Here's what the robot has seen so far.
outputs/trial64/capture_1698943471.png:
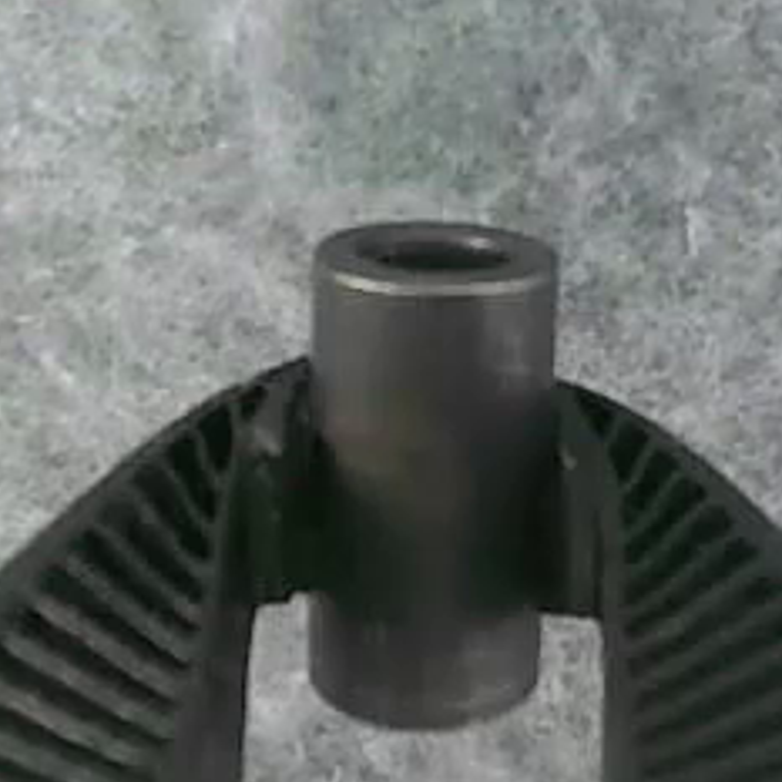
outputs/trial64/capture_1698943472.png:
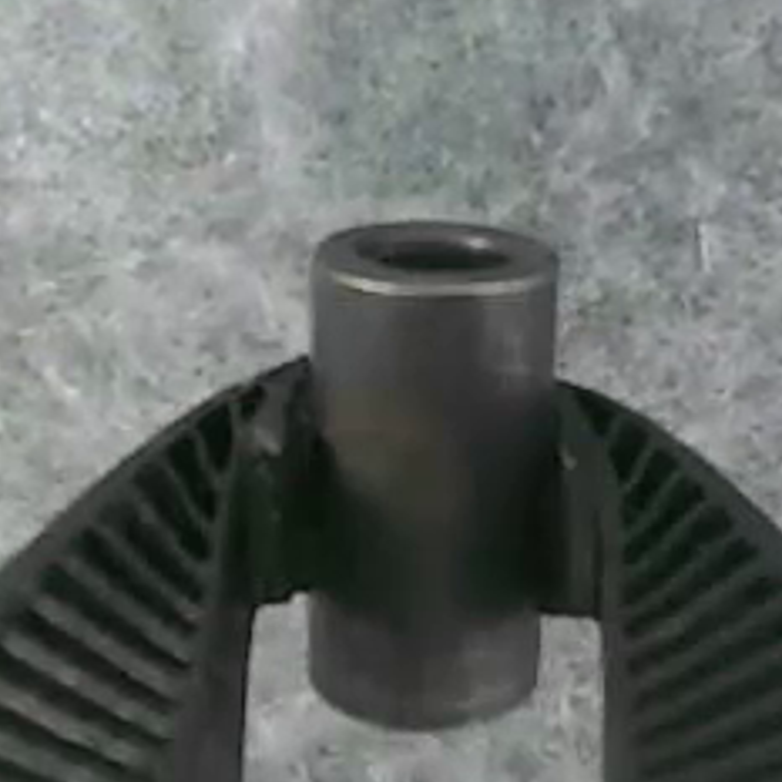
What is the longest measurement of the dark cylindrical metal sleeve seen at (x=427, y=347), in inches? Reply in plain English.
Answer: That's around 1.6 inches.
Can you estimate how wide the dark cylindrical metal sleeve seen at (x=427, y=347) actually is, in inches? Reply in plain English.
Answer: Something like 0.7 inches.
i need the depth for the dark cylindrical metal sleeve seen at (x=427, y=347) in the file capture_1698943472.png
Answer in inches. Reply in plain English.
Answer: I'd estimate 4.6 inches.
